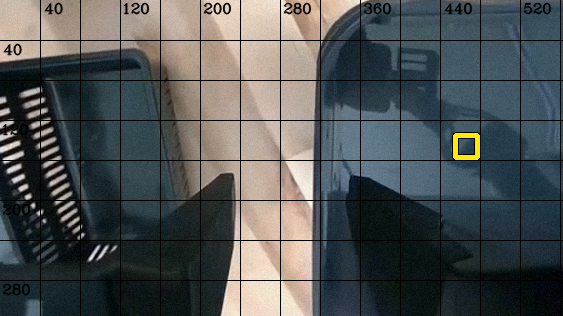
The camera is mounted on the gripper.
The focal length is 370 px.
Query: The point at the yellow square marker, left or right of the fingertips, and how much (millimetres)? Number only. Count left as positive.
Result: -106
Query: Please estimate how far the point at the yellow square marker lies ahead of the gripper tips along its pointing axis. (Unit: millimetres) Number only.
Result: 92
